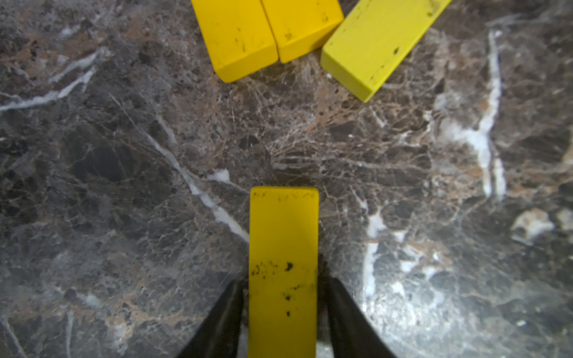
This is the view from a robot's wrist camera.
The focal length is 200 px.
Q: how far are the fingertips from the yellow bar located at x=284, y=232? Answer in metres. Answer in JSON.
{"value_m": 0.029}
